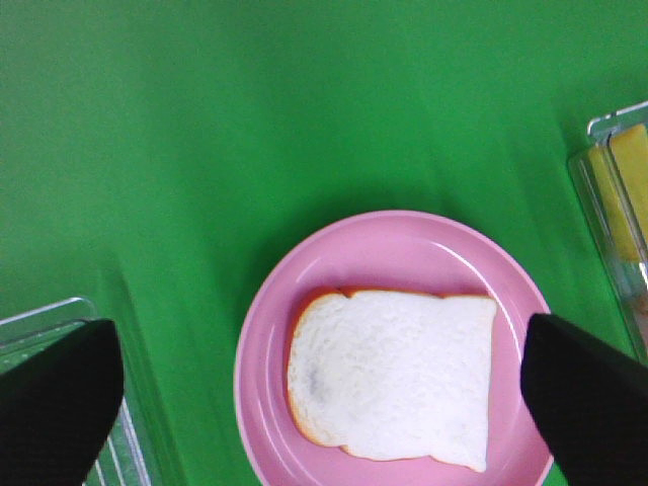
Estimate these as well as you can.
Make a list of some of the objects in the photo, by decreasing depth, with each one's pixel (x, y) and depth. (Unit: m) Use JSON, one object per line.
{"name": "pink plate", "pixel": [414, 250], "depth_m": 0.338}
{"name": "clear plastic container", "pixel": [610, 177], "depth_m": 0.324}
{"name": "clear plastic container", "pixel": [137, 452], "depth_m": 0.314}
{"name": "white bread slice", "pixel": [377, 375], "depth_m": 0.311}
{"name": "yellow sponge", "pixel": [629, 149], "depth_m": 0.303}

